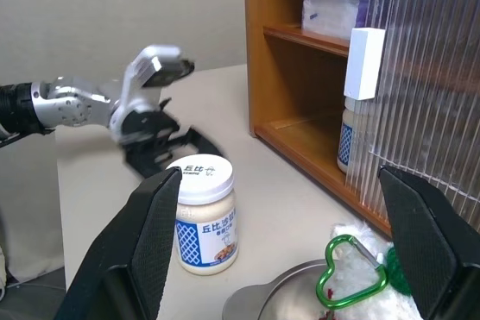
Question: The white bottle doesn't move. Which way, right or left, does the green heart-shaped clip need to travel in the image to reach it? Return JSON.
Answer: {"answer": "left"}

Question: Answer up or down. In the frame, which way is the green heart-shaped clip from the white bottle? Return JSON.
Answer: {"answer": "down"}

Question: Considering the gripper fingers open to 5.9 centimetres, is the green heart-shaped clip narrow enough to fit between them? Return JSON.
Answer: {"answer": true}

